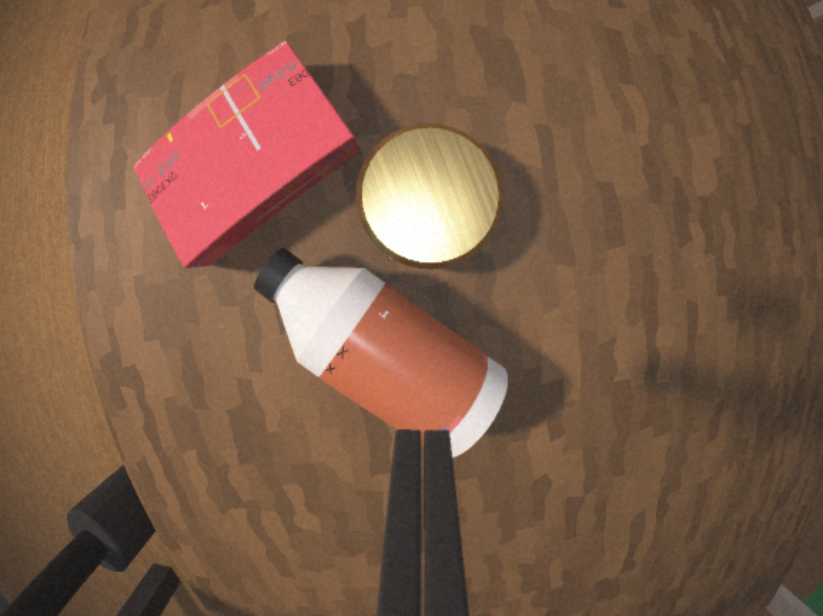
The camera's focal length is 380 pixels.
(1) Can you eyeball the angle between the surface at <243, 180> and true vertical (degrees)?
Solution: 90°
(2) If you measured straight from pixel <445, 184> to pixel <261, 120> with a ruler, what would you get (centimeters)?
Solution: 11.5 cm
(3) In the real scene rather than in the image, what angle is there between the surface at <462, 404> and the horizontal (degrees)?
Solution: 15°
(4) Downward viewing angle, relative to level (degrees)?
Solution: 81°
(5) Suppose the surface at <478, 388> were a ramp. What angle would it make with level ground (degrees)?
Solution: 36°
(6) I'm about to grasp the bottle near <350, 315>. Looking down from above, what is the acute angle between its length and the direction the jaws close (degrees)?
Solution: 36°
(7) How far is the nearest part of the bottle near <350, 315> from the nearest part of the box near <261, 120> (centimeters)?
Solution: 2.8 cm
